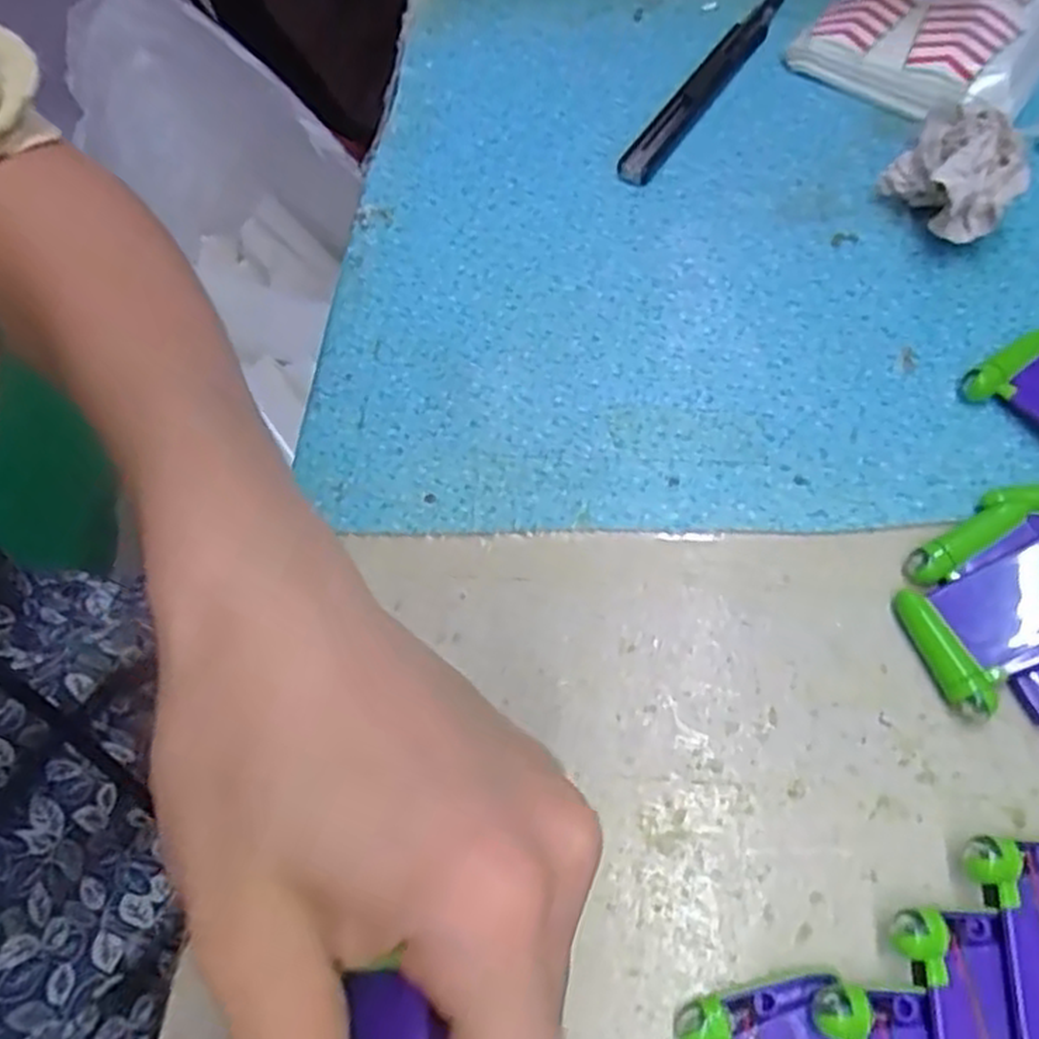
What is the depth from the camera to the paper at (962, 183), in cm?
34.1
